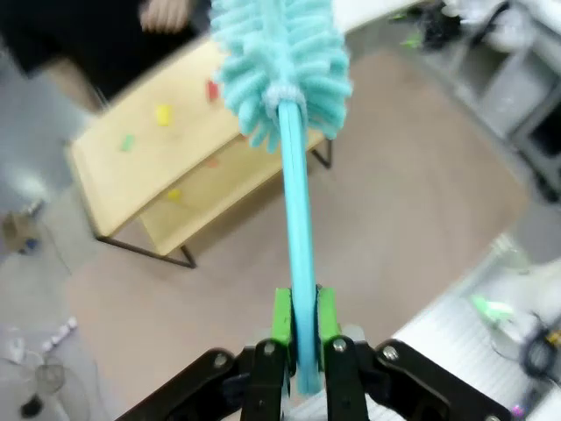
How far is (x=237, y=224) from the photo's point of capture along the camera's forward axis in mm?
736

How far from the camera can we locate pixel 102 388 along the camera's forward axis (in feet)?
4.87

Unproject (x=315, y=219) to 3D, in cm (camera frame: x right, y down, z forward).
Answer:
(6.9, 0.8, 72.0)

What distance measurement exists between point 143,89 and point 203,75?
0.11 meters

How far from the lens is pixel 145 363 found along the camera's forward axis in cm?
67.0

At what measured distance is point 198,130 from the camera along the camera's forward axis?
417mm

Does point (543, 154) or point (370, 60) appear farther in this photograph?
point (543, 154)

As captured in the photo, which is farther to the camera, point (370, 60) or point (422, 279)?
point (370, 60)

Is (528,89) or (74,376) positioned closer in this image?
(528,89)

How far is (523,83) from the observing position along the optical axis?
50.81 inches

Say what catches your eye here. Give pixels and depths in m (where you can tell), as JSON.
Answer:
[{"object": "shelf", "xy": [150, 149], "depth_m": 0.419}, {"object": "fluffy teal duster", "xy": [280, 71]}]

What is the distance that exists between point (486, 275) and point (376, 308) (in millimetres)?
392

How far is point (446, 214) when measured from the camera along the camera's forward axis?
27.19 inches

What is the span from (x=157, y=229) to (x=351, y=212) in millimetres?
422

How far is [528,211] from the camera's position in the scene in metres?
1.49

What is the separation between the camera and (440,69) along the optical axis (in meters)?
1.79

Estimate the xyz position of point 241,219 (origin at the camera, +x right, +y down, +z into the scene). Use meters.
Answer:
(-0.101, 0.009, 0.739)

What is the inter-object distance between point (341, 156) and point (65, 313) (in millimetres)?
1933
